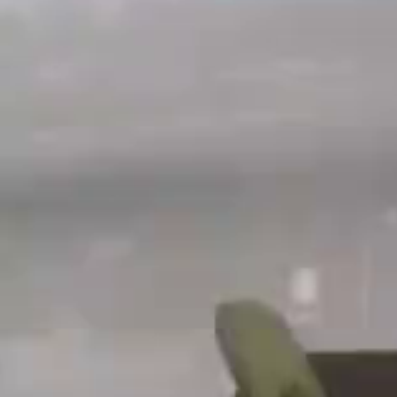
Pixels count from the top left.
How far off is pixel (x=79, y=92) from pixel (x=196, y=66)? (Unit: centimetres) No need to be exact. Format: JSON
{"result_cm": 12}
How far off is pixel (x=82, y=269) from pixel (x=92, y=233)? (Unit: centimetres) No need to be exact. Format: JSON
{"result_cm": 4}
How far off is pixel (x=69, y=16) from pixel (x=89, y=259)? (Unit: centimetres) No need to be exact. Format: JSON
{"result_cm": 25}
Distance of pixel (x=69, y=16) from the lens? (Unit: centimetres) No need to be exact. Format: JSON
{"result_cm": 83}
